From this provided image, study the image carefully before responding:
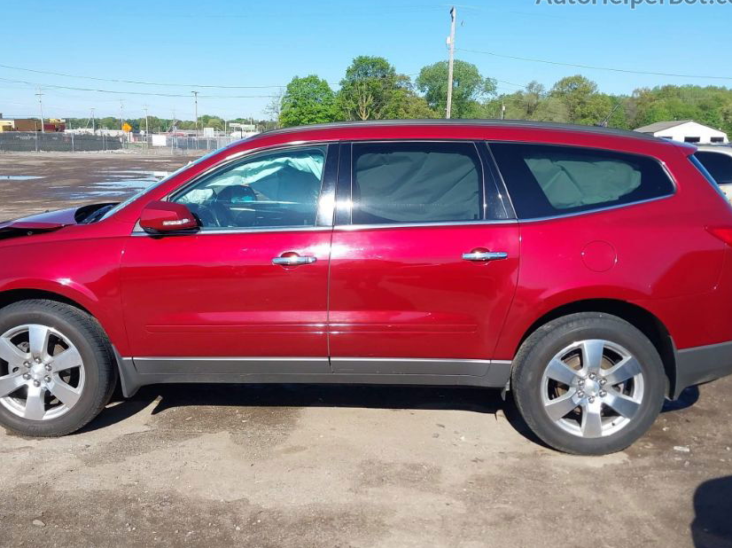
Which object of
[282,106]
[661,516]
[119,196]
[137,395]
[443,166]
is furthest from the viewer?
[282,106]

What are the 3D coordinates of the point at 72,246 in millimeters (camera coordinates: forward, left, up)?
(4296, 1744, 161)

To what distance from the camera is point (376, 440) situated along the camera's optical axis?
4483 mm

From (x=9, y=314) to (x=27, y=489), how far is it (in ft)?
3.46

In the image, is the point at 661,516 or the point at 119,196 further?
the point at 119,196

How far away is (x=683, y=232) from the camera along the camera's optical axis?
4.20m

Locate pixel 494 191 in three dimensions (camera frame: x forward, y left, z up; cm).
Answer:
(428, -75, 47)

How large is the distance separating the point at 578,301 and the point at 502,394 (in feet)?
2.33

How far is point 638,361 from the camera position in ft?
13.8

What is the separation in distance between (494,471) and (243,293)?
1.75 m

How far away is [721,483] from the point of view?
160 inches

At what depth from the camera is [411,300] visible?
4.20 metres

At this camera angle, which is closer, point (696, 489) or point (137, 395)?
point (696, 489)

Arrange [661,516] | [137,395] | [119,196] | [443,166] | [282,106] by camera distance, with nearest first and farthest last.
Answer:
[661,516] → [443,166] → [137,395] → [119,196] → [282,106]

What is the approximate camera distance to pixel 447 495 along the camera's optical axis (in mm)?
3838

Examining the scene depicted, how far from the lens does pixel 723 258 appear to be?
13.9 ft

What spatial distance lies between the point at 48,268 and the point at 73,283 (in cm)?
18

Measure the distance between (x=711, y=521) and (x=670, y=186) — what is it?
6.10 feet

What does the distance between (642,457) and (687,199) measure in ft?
5.01

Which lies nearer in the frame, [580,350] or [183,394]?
[580,350]

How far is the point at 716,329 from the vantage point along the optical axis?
14.0 feet

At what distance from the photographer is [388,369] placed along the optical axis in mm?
4322

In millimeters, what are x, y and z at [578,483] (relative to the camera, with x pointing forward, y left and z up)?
(3997, -1151, -1138)
